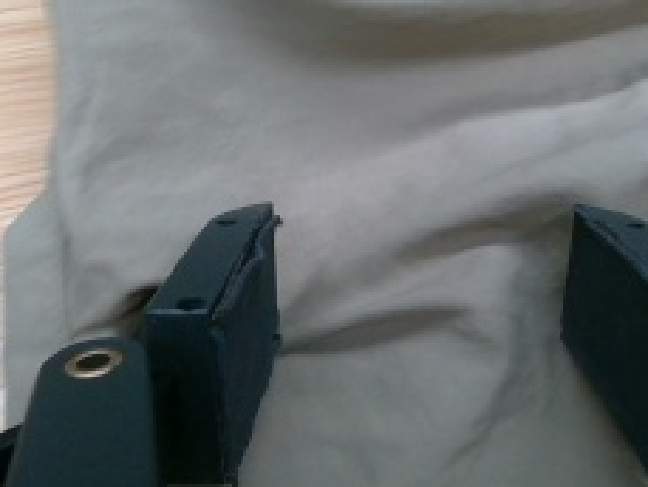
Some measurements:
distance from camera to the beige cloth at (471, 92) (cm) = 12.2
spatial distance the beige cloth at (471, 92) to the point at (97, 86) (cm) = 7.5
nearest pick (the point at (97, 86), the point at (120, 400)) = point at (120, 400)
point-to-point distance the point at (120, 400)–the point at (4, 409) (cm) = 5.7
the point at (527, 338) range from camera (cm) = 9.2
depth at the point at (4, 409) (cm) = 10.8
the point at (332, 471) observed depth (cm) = 8.5
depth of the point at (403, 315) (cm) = 9.5
